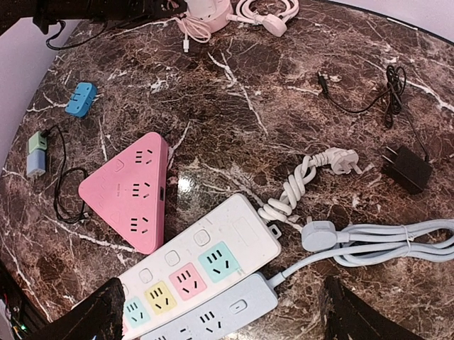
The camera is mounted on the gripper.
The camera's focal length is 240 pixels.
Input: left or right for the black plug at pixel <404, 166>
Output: right
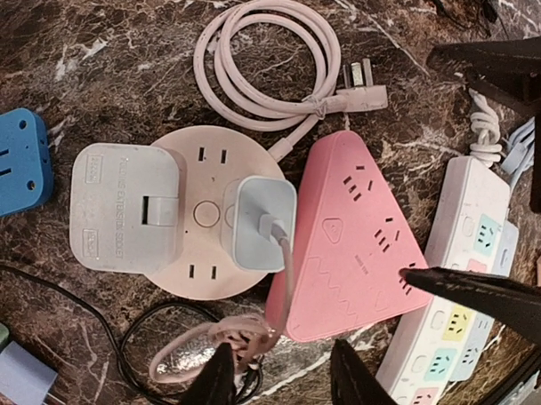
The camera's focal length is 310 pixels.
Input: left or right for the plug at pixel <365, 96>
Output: right
